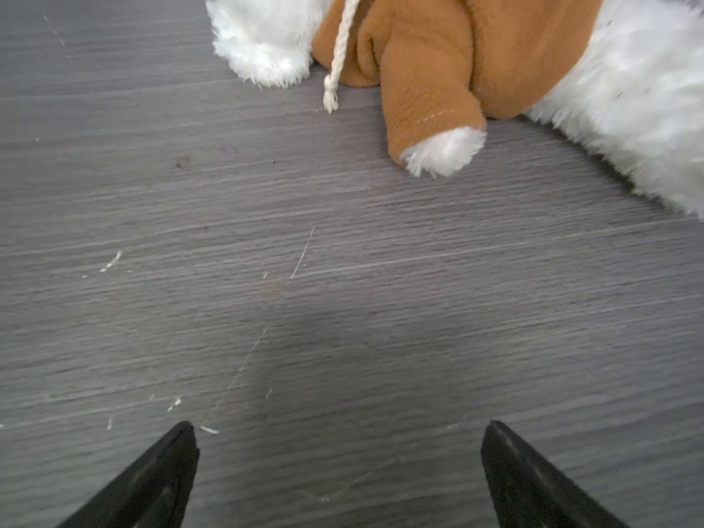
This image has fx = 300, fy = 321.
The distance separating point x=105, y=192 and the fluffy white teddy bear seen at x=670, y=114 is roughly 10.6 inches.
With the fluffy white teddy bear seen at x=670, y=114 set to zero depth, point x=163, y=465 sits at -2.1 inches.
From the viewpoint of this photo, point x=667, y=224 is 6.2 inches away.
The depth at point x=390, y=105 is 5.6 inches.
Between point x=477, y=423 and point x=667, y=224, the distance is 5.6 inches.
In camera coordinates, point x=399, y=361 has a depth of 5.1 inches.
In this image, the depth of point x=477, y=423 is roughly 4.8 inches.
